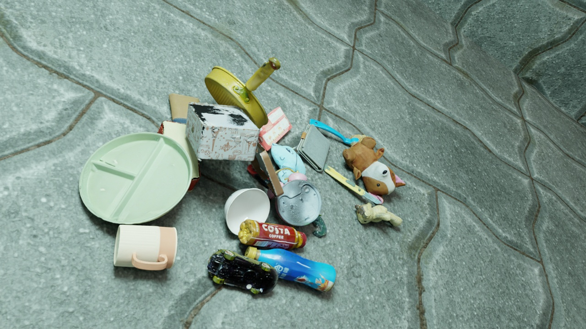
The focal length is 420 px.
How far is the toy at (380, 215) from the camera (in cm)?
122.5
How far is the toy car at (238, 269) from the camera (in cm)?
90.5
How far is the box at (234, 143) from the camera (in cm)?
97.5
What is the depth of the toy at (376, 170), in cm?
128.7
